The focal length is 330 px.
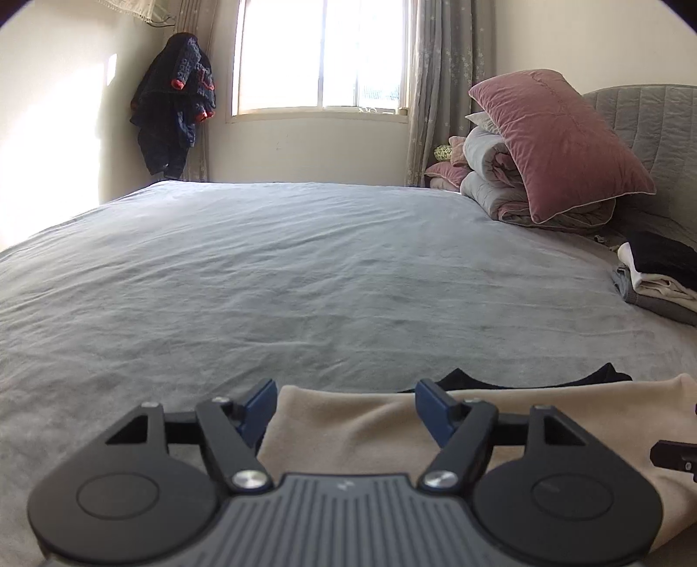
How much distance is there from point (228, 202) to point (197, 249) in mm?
477

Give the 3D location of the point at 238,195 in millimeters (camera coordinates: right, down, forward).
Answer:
(-377, -393, 1055)

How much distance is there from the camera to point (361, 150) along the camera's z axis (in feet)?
7.358

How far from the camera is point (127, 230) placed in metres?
0.645

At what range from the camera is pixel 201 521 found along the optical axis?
4.5 centimetres

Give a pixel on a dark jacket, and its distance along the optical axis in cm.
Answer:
[174, 105], 169.0 cm

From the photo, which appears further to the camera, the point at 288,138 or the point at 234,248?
the point at 288,138

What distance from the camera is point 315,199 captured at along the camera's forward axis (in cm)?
96.4

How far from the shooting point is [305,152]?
2.263 meters

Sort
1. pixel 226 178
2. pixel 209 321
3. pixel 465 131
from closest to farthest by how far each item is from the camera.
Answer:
1. pixel 209 321
2. pixel 465 131
3. pixel 226 178

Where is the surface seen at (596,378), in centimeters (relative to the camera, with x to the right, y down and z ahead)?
(21.3, 6.0, 21.1)

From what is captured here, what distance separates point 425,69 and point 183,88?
5.578ft

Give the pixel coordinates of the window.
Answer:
(323, 57)

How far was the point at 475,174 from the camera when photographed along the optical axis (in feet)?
3.676

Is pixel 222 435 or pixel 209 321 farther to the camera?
pixel 209 321

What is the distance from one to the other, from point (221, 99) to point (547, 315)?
2.658 m

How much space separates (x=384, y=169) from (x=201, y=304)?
2.259 m

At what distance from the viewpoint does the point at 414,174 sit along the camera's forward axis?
2158mm

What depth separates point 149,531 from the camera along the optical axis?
4.0 centimetres
